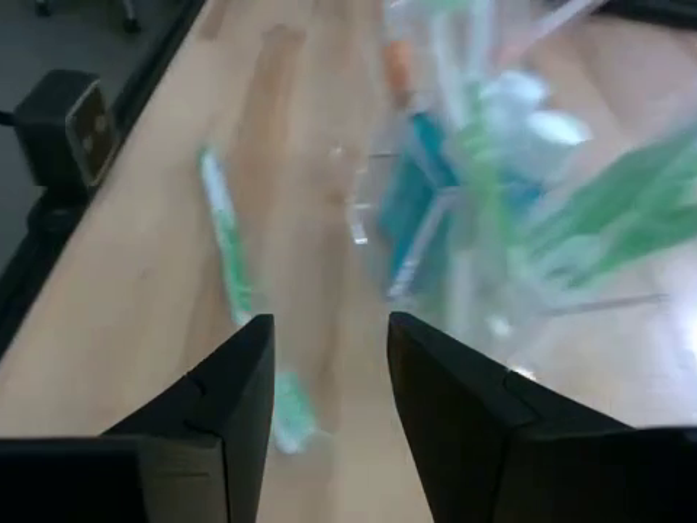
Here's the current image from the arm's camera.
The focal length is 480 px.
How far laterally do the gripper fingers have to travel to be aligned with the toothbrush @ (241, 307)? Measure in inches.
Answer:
1.4 inches to the left
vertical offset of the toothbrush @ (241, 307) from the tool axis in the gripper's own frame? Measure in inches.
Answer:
1.7 inches down
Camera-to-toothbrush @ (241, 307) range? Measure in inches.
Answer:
8.7 inches
